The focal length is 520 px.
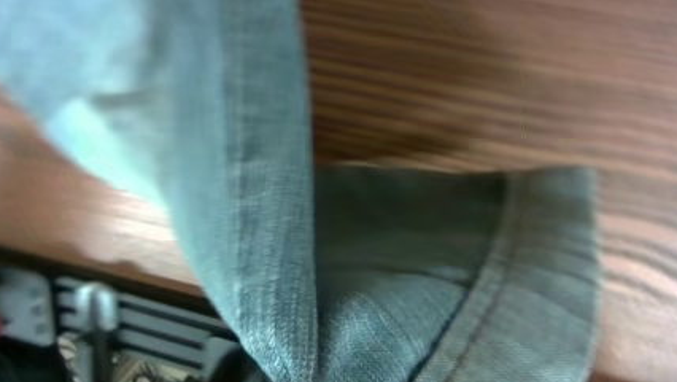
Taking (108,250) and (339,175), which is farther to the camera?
(108,250)

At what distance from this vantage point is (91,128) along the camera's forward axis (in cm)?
32.1

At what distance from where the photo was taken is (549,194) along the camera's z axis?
0.971ft

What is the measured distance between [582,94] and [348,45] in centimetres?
12.5

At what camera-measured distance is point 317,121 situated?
308 millimetres

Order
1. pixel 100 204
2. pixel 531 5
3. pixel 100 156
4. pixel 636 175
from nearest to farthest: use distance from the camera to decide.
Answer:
1. pixel 531 5
2. pixel 636 175
3. pixel 100 156
4. pixel 100 204

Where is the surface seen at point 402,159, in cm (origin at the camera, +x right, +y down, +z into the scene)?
(3.7, -1.8, 30.7)

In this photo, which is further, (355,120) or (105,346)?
(105,346)

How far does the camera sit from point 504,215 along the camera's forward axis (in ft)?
0.962

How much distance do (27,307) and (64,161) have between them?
0.403 ft

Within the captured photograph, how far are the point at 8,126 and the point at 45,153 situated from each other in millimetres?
32

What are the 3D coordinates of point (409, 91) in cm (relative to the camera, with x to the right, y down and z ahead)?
(3.9, -5.5, 29.1)

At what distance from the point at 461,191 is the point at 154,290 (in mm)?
234

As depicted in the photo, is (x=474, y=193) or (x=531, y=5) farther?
(x=474, y=193)

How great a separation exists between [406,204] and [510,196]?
5.9 centimetres

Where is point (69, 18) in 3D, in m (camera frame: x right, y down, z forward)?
(-0.159, -0.102, 0.300)

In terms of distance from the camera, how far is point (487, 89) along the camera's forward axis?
28.3 cm

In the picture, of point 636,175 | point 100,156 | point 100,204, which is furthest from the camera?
point 100,204

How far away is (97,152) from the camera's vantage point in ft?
1.087

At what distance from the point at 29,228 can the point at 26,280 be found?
4.1 cm

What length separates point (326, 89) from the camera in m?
0.300

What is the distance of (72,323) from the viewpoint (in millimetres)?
383

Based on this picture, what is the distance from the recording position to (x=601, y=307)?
31.7 centimetres
